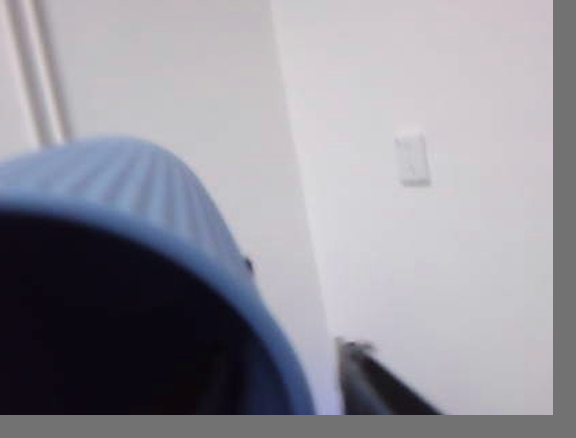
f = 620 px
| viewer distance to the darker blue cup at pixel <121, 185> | 4.5 inches. |
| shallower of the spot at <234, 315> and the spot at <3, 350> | The spot at <234, 315>. |
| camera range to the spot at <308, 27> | 47.2 inches. |
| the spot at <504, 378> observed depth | 38.4 inches. |
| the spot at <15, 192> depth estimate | 3.7 inches. |
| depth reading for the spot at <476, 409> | 41.0 inches. |
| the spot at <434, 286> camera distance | 41.9 inches. |
